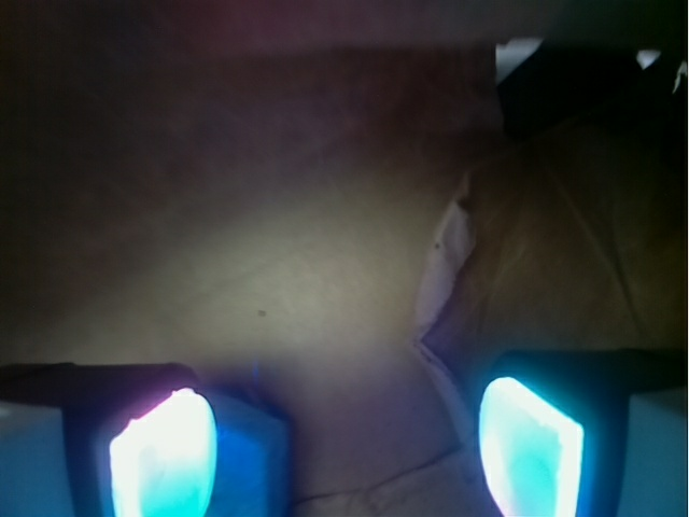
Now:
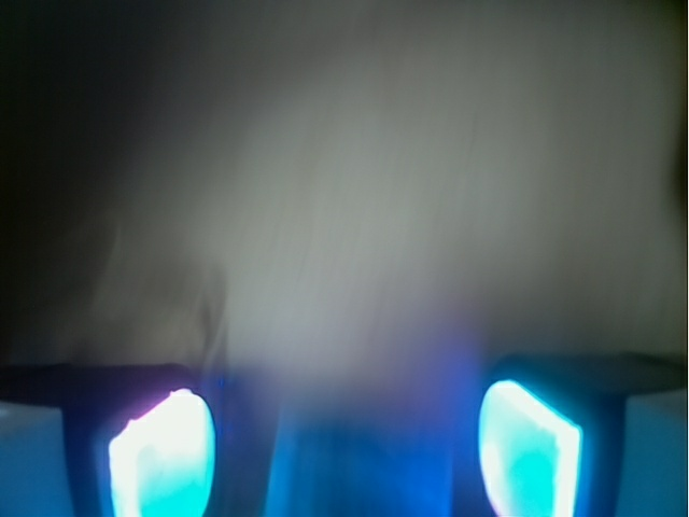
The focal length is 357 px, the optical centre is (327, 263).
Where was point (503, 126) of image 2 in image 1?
[268, 306]
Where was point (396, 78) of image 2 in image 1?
[191, 276]
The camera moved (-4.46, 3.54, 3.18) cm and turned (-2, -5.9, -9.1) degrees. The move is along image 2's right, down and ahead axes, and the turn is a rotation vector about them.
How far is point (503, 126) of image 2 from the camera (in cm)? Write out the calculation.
Match in image 1: (268, 306)
Lens distortion: small
Corrected for the turn = (268, 306) rotated by (2, 5.9, 9.1) degrees = (300, 286)
Shift in x = 300 - 503 = -203 px
Pixels from centre = 300 - 327 = -27 px
Depth = (focal length * move right - pixels from centre * move ahead) / shift = (357 * (-4.46) - (-27) * 3.18) / (-203) = (-1592.22 - (-85.86)) / (-203) = -1506.36 / (-203) = 7.4 cm
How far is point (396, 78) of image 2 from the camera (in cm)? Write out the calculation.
Match in image 1: (191, 276)
Lens distortion: small
Corrected for the turn = (191, 276) rotated by (2, 5.9, 9.1) degrees = (232, 245)
Shift in y = 245 - 78 = 167 px
Pixels from centre = 245 - 263 = -18 px
Depth = (focal length * move down - pixels from centre * move ahead) / shift = (357 * 3.54 - (-18) * 3.18) / 167 = (1263.78 - (-57.24)) / 167 = 1321.02 / 167 = 7.9 cm
